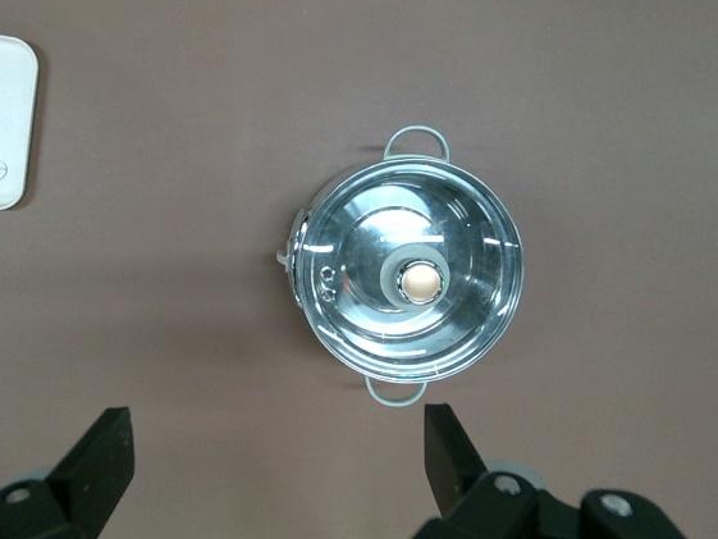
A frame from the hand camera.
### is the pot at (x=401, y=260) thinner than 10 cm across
No.

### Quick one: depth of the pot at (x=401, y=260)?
48.7 cm or so.

